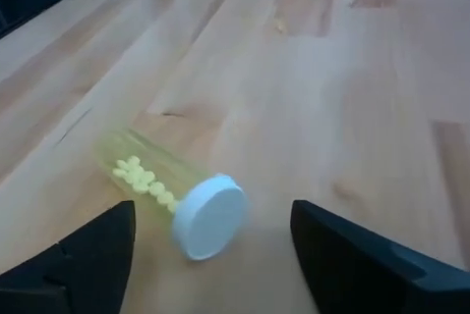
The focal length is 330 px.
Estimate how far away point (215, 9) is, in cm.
27.4
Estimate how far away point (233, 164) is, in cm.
14.5
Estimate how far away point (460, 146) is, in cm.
13.3
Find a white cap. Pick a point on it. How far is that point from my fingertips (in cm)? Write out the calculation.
Where the fingertips would meet: at (222, 217), depth ~ 10.9 cm
White cap: at (211, 210), depth ~ 9.7 cm
Forward = object depth - fingertip depth = 9.7 - 10.9 = -1.2 cm
Right of the fingertips ~ -0.4 cm
Down from the fingertips ~ -0.4 cm
Total distance = sqrt(forward**2 + right**2 + down**2) = sqrt((-1.2)**2 + (-0.4)**2 + (-0.4)**2) = 1.3 cm
